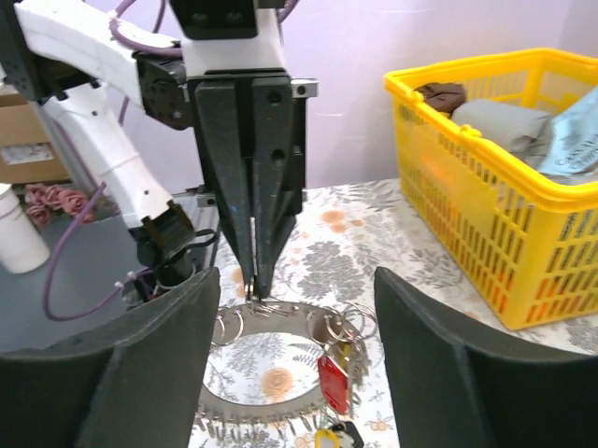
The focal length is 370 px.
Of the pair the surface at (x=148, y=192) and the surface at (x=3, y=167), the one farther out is the surface at (x=3, y=167).
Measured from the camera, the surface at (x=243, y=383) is 18.3 inches away.
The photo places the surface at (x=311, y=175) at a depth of 34.8 inches.
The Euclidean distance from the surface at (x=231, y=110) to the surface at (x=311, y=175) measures 27.1 inches.
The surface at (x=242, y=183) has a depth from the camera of 8.3 inches.
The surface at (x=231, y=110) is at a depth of 7.9 inches.
